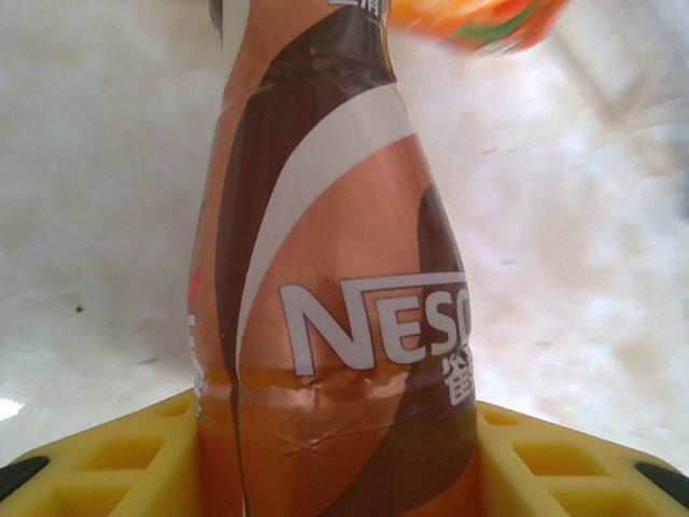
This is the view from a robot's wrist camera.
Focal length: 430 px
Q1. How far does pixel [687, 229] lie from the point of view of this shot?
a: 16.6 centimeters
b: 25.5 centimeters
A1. b

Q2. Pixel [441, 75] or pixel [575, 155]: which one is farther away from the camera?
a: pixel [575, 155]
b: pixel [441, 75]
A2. a

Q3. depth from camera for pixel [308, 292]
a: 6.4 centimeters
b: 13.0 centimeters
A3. a

